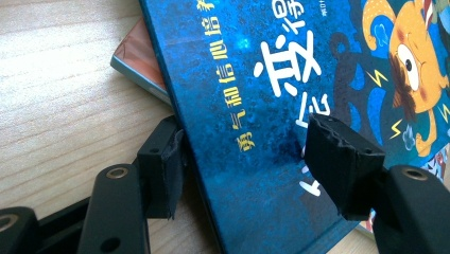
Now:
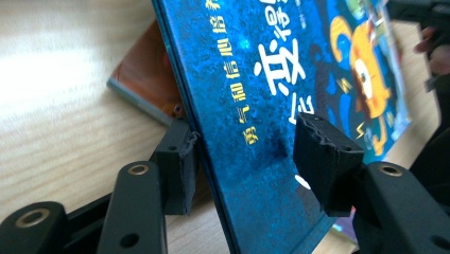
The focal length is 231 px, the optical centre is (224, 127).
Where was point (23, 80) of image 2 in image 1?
[15, 64]
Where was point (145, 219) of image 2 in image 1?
on the gripper
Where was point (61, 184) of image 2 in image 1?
[61, 188]
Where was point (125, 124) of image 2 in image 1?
[137, 116]
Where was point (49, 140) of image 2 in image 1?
[46, 135]
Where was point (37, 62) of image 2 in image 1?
[31, 42]
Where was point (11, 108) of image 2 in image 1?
[0, 97]
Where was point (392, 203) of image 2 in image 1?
on the gripper
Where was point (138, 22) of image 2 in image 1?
out of view
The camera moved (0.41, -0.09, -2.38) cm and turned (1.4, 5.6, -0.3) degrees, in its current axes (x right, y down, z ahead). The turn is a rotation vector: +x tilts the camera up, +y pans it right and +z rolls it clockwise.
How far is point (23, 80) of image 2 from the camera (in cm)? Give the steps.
In image 1: (15, 64)
Lens distortion: small
With the camera's turn undone = (15, 64) rotated by (-1.4, -5.6, 0.3) degrees = (-28, 63)
Parallax in x = -28 − 23 = -51 px
Pixels from centre = -28 − 224 = -252 px
Depth = (focal length × move right − pixels from centre × move ahead) / parallax = (231 × 0.41 − (-252) × (-2.38)) / (-51) = (94.71 − 599.76) / (-51) = -505.05 / (-51) = 9.9 cm
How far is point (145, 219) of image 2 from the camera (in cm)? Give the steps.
In image 1: it moves with the camera, so can't triangulate
Depth ≈ 5.3 cm
